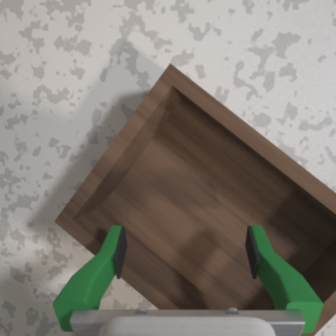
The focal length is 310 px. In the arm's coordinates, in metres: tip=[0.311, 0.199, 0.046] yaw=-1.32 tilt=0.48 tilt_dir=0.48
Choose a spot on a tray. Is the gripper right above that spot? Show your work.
Tray: at (210, 207)
Going straight down, the gripper lands at: (191, 222)
Gap right in the picture ≈ 0.013 m
Gap up in the picture ≈ 0.010 m
Picture right, in the arm's axes = (cos(yaw), sin(yaw)) = (cos(-1.32), sin(-1.32)) = (0.248, -0.969)
Picture up, in the arm's axes = (-sin(yaw), cos(yaw)) = (0.969, 0.248)
Move = gap right × picture right + gap up × picture up = 0.013 × (0.248, -0.969) + 0.010 × (0.969, 0.248) = (0.013, -0.010) m
Goal = tip + move = (0.311, 0.199) + (0.013, -0.010) = (0.324, 0.189) m
Length of the move = √(0.013² + (-0.010)²) = 0.016 m
Lined up (within 0.02 m)? 0.016 < 0.02, so yes
